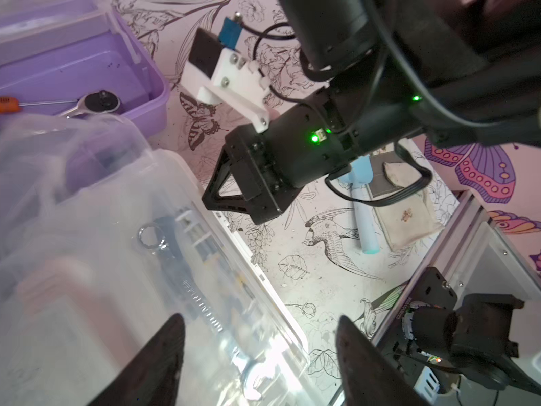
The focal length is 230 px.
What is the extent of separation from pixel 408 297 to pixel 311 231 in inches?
7.80

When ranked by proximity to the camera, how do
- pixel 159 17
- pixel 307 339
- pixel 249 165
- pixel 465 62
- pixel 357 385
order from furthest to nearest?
pixel 159 17 > pixel 307 339 > pixel 249 165 > pixel 465 62 > pixel 357 385

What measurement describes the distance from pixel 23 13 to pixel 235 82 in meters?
0.254

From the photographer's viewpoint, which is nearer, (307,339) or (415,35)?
(415,35)

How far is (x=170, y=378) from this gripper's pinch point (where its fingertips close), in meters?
0.037

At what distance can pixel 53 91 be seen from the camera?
28.1 centimetres

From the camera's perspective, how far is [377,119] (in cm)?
14.2

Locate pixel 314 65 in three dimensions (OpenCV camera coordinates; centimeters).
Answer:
(2.6, -7.8, 13.7)

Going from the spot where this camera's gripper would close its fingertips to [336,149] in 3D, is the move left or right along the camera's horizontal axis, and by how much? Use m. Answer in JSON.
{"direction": "right", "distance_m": 0.048}

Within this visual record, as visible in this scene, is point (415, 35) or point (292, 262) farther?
point (292, 262)

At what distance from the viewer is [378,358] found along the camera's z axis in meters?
0.072

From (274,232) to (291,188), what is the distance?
170mm

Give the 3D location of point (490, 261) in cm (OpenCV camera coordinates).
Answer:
(45.0, 11.2, 48.7)

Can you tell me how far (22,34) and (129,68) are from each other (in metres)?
0.113

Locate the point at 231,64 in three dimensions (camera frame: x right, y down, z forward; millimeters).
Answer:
(-31, -101, 173)

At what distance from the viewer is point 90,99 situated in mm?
277

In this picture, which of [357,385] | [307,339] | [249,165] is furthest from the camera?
[307,339]

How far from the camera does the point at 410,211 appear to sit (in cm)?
44.3

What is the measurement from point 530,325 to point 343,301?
0.193 meters

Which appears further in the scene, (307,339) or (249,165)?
(307,339)

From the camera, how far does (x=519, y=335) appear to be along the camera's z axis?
0.817 ft

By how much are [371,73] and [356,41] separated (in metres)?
0.020

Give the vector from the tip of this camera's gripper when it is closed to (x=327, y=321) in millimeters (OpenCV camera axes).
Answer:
(86, 115, 245)

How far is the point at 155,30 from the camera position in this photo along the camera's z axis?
1.163ft

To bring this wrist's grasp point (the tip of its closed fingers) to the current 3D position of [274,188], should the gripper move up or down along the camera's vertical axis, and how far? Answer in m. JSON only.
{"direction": "up", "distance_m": 0.059}

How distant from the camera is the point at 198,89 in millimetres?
184

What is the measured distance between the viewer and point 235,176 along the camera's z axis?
7.05 inches
